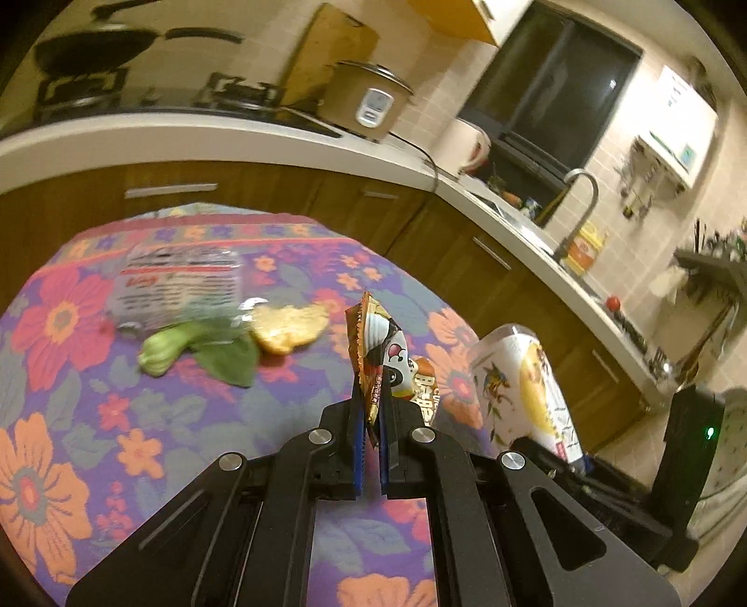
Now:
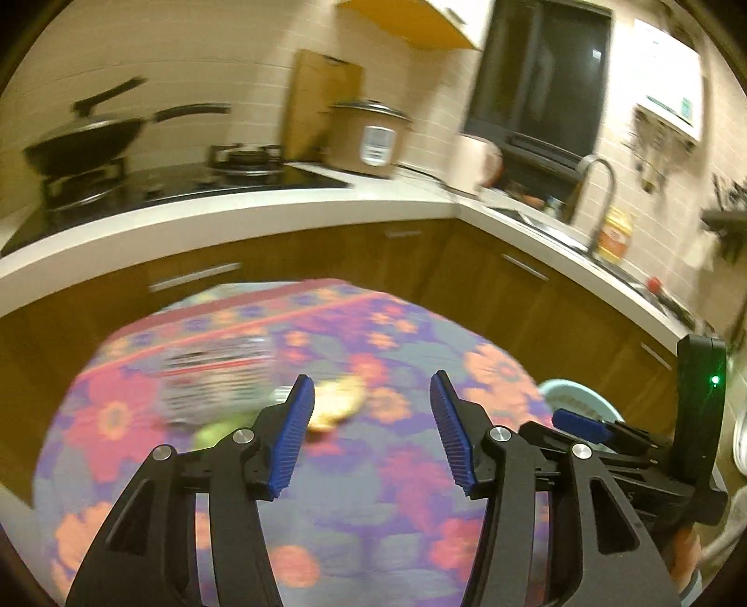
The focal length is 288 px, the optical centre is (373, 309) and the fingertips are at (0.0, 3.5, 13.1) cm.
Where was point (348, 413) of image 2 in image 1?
[308, 342]
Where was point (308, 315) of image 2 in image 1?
[279, 245]
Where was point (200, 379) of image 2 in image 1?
[162, 279]
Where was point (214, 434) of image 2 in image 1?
[167, 342]
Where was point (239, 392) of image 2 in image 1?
[201, 297]
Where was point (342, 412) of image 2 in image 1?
[303, 340]
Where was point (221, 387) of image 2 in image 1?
[182, 290]
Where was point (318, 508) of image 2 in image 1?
[268, 438]
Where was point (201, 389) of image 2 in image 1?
[160, 289]
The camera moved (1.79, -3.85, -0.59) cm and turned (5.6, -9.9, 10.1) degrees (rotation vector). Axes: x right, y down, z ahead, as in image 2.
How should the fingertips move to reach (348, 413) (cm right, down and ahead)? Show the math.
Same point in image 1: (308, 342)
Lens distortion: too large to triangulate
Estimated depth ≈ 25.4 cm
Right of the camera ≈ -2.4 cm
Down from the camera ≈ 9.7 cm
Offset = (right, down, depth) - fingertips = (-2.4, 9.7, 25.4) - (0.0, 3.5, 13.1) = (-2.4, 6.2, 12.3) cm
Is that point where the fingertips would close? no
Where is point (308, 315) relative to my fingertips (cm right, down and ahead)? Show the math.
Same point in image 1: (279, 245)
Lens distortion: too large to triangulate
Estimated depth ≈ 37.6 cm
Right of the camera ≈ -8.6 cm
Down from the camera ≈ 0.9 cm
Offset = (right, down, depth) - fingertips = (-8.6, 0.9, 37.6) - (0.0, 3.5, 13.1) = (-8.6, -2.6, 24.5) cm
Is that point where the fingertips would close? no
